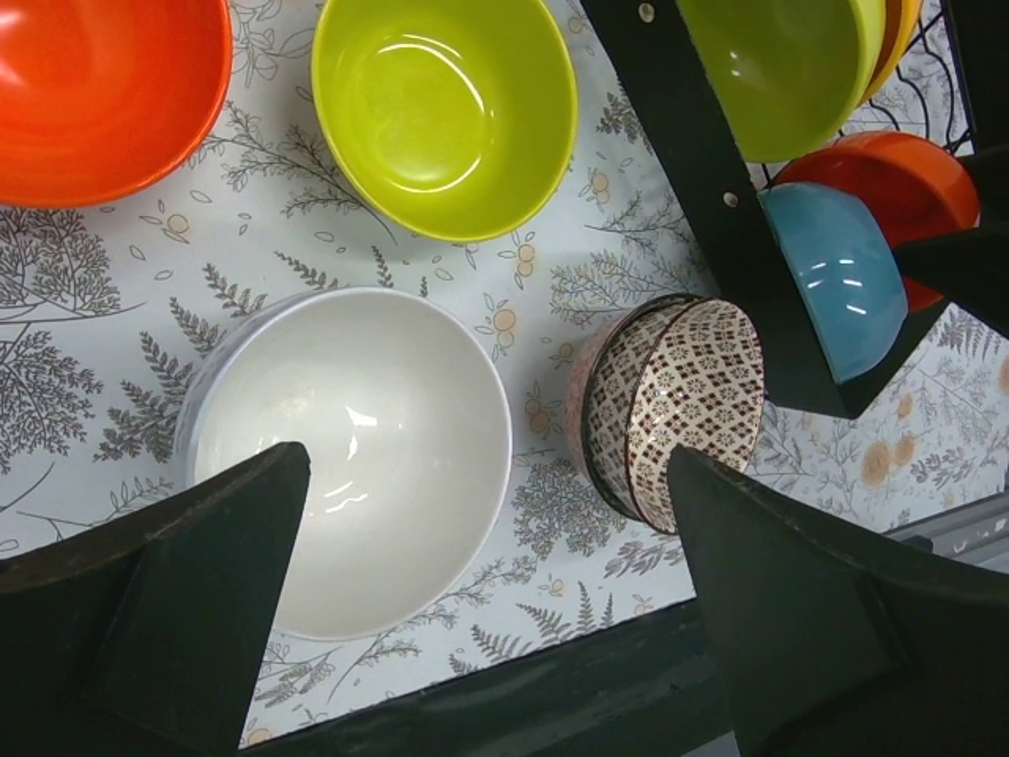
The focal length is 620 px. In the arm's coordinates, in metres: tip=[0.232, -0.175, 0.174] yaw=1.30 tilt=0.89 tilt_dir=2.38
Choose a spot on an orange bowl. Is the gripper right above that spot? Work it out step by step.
Orange bowl: pixel (114, 85)
Where the gripper would land: (343, 397)
Offset right in the picture: about -0.074 m
Offset up in the picture: about 0.111 m
Picture right, in the arm's axes = (cos(yaw), sin(yaw)) = (cos(1.30), sin(1.30)) = (0.267, 0.964)
Picture up, in the arm's axes = (-sin(yaw), cos(yaw)) = (-0.964, 0.267)
Move = offset right * picture right + offset up * picture up = -0.074 * (0.267, 0.964) + 0.111 * (-0.964, 0.267) = (-0.127, -0.042) m
New position = tip + move = (0.232, -0.175) + (-0.127, -0.042) = (0.105, -0.217) m
Distance to move = sqrt((-0.127)^2 + (-0.042)^2) = 0.134 m
Lined up (within 0.02 m)? 0.134 >= 0.02, so no
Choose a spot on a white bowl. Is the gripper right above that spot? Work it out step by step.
White bowl: pixel (369, 377)
Where the gripper would land: (343, 397)
Offset right in the picture: about 0.009 m
Offset up in the picture: about 0.008 m
Picture right, in the arm's axes = (cos(yaw), sin(yaw)) = (cos(1.30), sin(1.30)) = (0.267, 0.964)
Picture up, in the arm's axes = (-sin(yaw), cos(yaw)) = (-0.964, 0.267)
Move = offset right * picture right + offset up * picture up = 0.009 * (0.267, 0.964) + 0.008 * (-0.964, 0.267) = (-0.005, 0.011) m
New position = tip + move = (0.232, -0.175) + (-0.005, 0.011) = (0.227, -0.164) m
Distance to move = sqrt((-0.005)^2 + 0.011^2) = 0.012 m
Lined up (within 0.02 m)? 0.012 < 0.02, so yes
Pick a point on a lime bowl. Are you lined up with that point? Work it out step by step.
Lime bowl: pixel (446, 98)
Where the gripper would land: (343, 397)
Offset right in the picture: about 0.056 m
Offset up in the picture: about 0.131 m
Picture right, in the arm's axes = (cos(yaw), sin(yaw)) = (cos(1.30), sin(1.30)) = (0.267, 0.964)
Picture up, in the arm's axes = (-sin(yaw), cos(yaw)) = (-0.964, 0.267)
Move = offset right * picture right + offset up * picture up = 0.056 * (0.267, 0.964) + 0.131 * (-0.964, 0.267) = (-0.111, 0.089) m
New position = tip + move = (0.232, -0.175) + (-0.111, 0.089) = (0.121, -0.086) m
Distance to move = sqrt((-0.111)^2 + 0.089^2) = 0.142 m
Lined up (within 0.02 m)? 0.142 >= 0.02, so no
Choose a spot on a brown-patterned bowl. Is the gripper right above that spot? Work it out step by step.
Brown-patterned bowl: pixel (699, 395)
Where the gripper would land: (343, 397)
Offset right in the picture: about 0.199 m
Offset up in the picture: about -0.012 m
Picture right, in the arm's axes = (cos(yaw), sin(yaw)) = (cos(1.30), sin(1.30)) = (0.267, 0.964)
Picture up, in the arm's axes = (-sin(yaw), cos(yaw)) = (-0.964, 0.267)
Move = offset right * picture right + offset up * picture up = 0.199 * (0.267, 0.964) + (-0.012) * (-0.964, 0.267) = (0.065, 0.189) m
New position = tip + move = (0.232, -0.175) + (0.065, 0.189) = (0.297, 0.014) m
Distance to move = sqrt(0.065^2 + 0.189^2) = 0.200 m
Lined up (within 0.02 m)? 0.200 >= 0.02, so no
